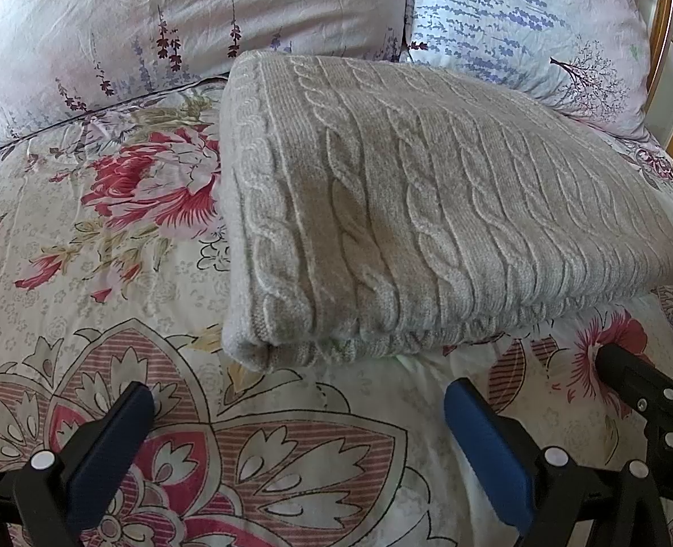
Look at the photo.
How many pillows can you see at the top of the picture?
There are two pillows.

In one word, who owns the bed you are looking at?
Unknown

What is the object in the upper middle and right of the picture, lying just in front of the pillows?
It is a folded beige cable-knit blanket.

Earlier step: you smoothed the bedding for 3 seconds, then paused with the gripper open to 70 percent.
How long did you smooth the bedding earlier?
3 seconds

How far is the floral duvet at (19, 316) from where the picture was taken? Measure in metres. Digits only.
0.115

